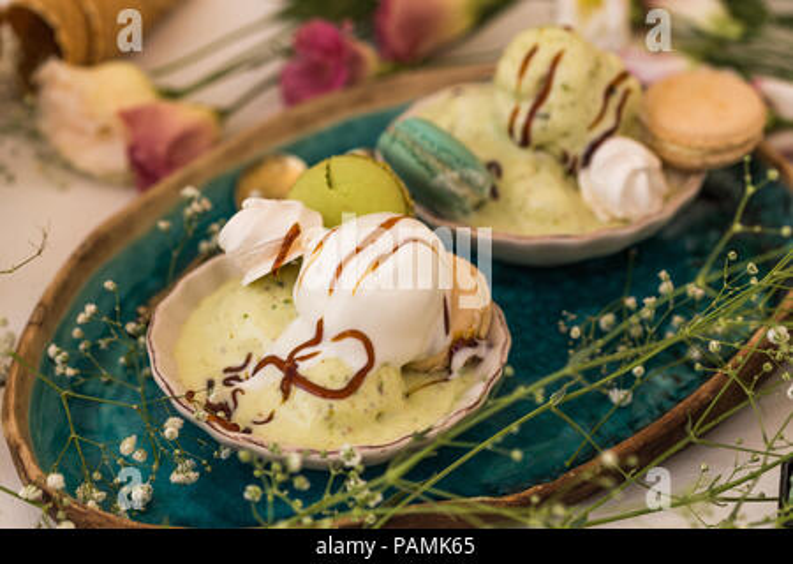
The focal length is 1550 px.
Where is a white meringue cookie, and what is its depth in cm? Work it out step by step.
Location: (268, 235)
Edges: (226, 252), (318, 214)
Size in pixels = sqrt((318 - 226)**2 + (252 - 214)**2) = 100 px
True size ~ 3.4 cm
Distance = focal length * true size / size in pixels = 1550 * 3.4 / 100 = 52.7 cm
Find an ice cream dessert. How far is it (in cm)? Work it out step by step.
Location: (333, 330)
Edges: (175, 348), (492, 316)
Size in pixels = sqrt((492 - 175)**2 + (348 - 316)**2) = 319 px
True size ~ 10.6 cm
Distance = focal length * true size / size in pixels = 1550 * 10.6 / 319 = 51.5 cm
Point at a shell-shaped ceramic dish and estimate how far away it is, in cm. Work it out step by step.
Location: (238, 439)
Edges: (147, 341), (478, 408)
Size in pixels = sqrt((478 - 147)**2 + (408 - 341)**2) = 338 px
True size ~ 11.8 cm
Distance = focal length * true size / size in pixels = 1550 * 11.8 / 338 = 54.1 cm
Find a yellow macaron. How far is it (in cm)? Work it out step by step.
Location: (702, 118)
Edges: (640, 118), (765, 117)
Size in pixels = sqrt((765 - 640)**2 + (118 - 117)**2) = 125 px
True size ~ 4.9 cm
Distance = focal length * true size / size in pixels = 1550 * 4.9 / 125 = 60.8 cm
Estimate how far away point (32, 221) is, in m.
0.629
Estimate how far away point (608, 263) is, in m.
0.604
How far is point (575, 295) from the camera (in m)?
0.590
